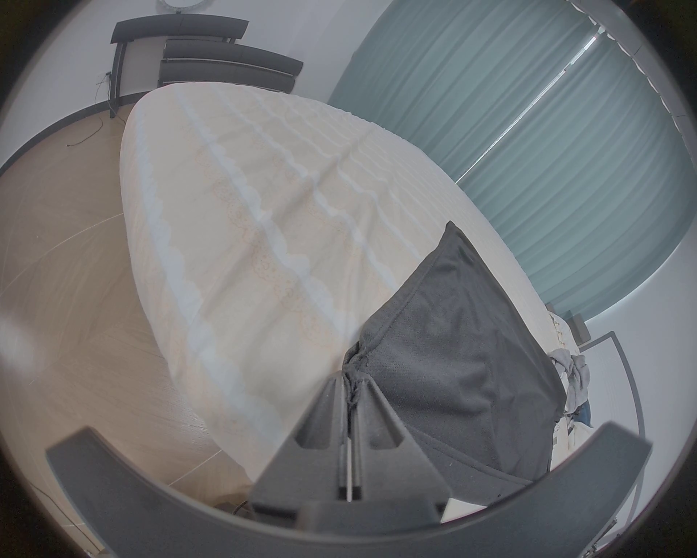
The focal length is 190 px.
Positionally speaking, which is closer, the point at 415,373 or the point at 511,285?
the point at 415,373

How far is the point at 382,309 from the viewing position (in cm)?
15.0

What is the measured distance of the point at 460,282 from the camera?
0.245 metres

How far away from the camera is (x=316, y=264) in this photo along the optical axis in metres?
0.142

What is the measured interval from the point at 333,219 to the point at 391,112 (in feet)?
6.305

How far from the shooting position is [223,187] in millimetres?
132

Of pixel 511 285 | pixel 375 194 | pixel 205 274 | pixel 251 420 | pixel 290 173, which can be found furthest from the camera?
pixel 511 285

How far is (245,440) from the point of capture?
7.3 cm

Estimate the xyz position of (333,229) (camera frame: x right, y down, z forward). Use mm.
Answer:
(-13, -46, 171)

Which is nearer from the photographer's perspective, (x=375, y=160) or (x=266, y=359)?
(x=266, y=359)

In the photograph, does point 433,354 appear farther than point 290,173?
No

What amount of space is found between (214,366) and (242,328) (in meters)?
0.026

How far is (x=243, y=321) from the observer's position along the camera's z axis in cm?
9.8

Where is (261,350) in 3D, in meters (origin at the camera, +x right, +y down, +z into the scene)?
(-0.048, 0.040, 0.096)

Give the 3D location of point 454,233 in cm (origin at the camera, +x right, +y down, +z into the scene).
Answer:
(20.5, -8.8, 33.0)

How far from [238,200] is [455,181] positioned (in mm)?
1675

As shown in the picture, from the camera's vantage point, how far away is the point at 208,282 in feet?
0.321

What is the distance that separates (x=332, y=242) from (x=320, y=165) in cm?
13.1

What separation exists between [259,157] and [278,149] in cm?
4.0

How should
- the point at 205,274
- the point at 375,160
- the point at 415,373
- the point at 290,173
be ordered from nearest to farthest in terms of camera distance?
the point at 205,274 < the point at 415,373 < the point at 290,173 < the point at 375,160

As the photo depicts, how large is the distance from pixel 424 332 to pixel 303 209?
0.156 metres

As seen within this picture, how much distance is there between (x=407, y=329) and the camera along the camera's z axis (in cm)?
14.9

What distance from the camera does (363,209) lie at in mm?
215
